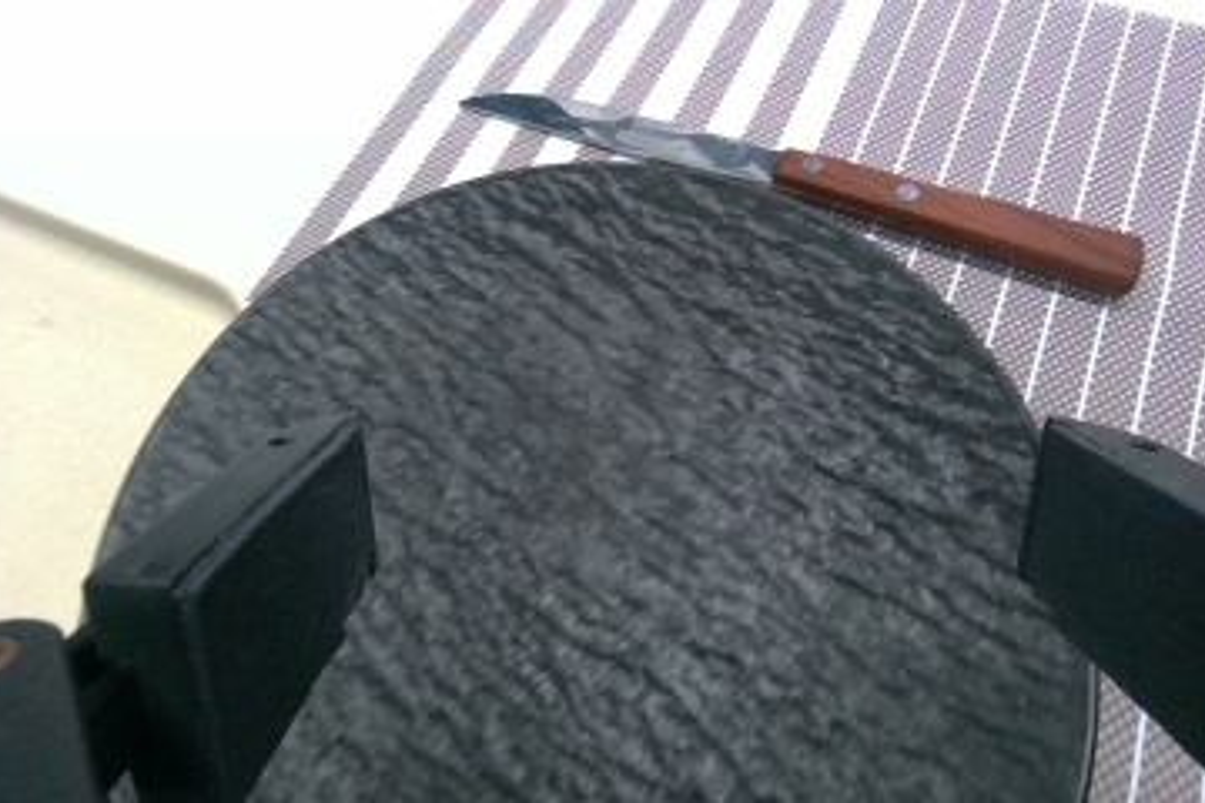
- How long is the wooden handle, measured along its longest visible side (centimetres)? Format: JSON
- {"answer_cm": 9.5}
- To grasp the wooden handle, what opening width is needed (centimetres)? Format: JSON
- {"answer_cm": 1.4}
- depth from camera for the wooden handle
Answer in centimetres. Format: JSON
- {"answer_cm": 18.7}
